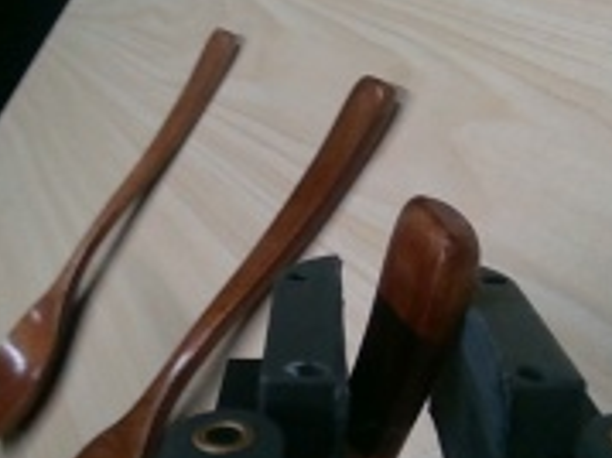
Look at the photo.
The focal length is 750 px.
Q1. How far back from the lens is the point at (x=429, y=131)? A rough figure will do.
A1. The point at (x=429, y=131) sits about 7 in away.

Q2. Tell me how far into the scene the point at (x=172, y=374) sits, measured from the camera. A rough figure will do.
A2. 8 in or so.

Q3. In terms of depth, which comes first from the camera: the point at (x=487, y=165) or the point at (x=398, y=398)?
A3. I'd say the point at (x=398, y=398).

